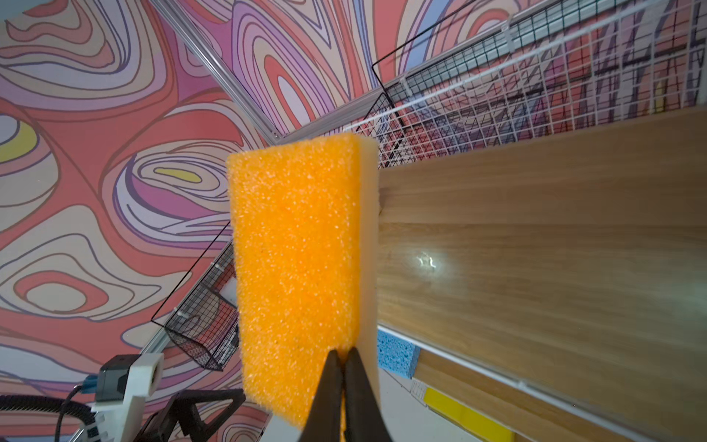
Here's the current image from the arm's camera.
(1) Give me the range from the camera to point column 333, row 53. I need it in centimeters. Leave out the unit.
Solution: 50.3
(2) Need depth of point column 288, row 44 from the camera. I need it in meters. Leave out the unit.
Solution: 0.540
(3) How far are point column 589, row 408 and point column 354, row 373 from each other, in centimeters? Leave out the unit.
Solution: 11.4
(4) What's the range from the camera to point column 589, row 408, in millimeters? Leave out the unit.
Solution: 108
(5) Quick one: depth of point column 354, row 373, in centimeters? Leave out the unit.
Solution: 7.8
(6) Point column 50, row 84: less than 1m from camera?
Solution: yes
